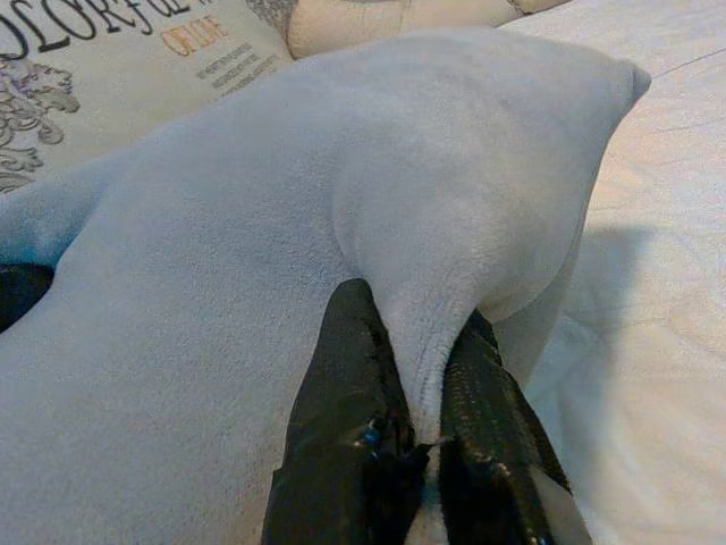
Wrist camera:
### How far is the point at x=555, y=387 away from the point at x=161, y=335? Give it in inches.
8.5 in

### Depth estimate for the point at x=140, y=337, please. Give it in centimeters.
10.1 cm

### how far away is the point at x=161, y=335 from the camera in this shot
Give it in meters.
0.101 m

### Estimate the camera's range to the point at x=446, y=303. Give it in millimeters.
71 mm

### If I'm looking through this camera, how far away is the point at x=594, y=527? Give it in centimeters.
19.6 cm

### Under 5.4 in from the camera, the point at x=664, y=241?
no

